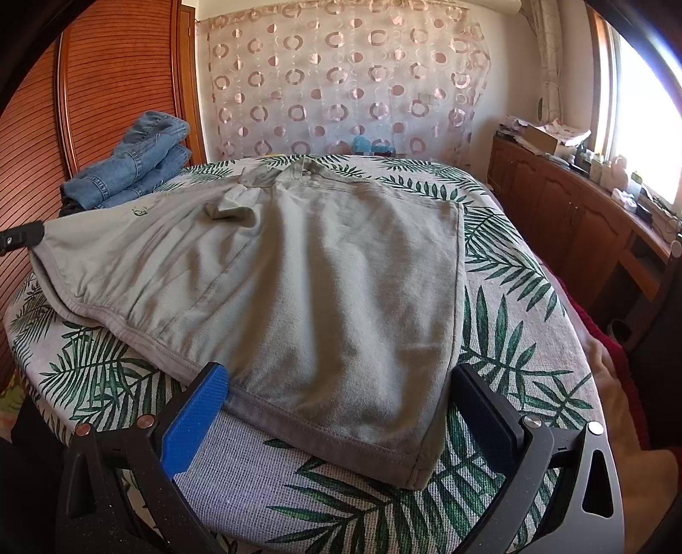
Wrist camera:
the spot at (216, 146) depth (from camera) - 1928 mm
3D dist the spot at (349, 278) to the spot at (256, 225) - 93 mm
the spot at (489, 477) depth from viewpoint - 68 mm
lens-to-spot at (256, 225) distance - 188 mm
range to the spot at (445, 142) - 1677 mm
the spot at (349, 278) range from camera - 139 mm
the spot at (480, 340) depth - 114 mm
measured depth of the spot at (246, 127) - 1810 mm
